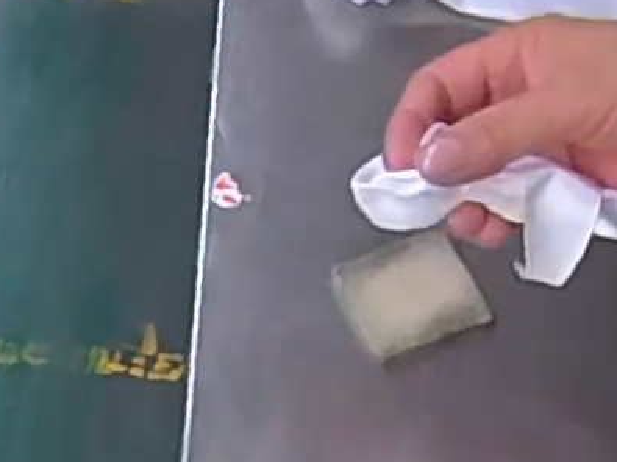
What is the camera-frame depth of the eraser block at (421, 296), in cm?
54.8
